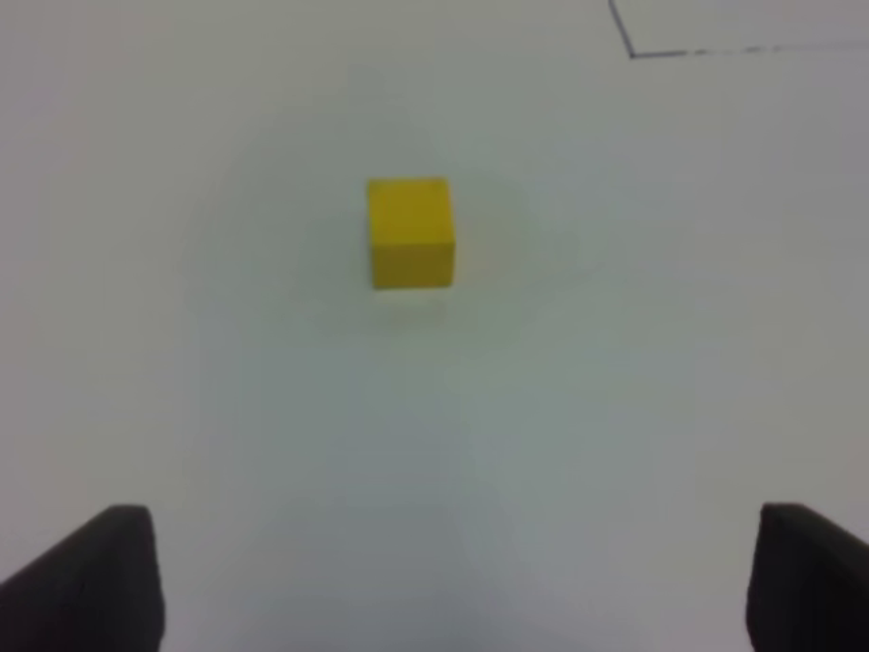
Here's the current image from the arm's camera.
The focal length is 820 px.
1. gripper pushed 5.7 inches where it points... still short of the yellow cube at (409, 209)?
Yes
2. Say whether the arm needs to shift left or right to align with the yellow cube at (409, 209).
Left
